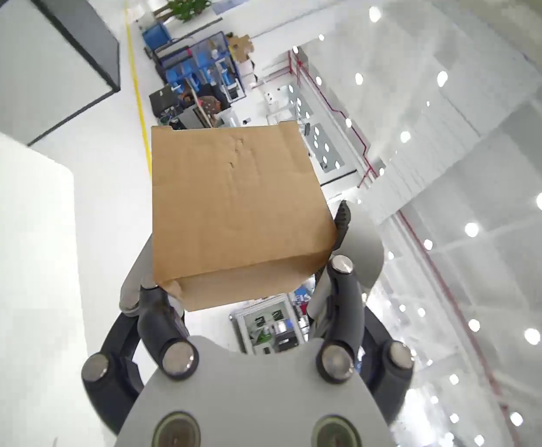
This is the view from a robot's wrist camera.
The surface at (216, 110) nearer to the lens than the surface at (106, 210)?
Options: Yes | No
No
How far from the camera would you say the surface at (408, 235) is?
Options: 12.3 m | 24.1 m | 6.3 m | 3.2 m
6.3 m
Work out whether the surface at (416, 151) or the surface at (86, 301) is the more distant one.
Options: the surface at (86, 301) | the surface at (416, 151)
the surface at (416, 151)
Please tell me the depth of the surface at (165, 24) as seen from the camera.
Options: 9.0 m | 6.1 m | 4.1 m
4.1 m
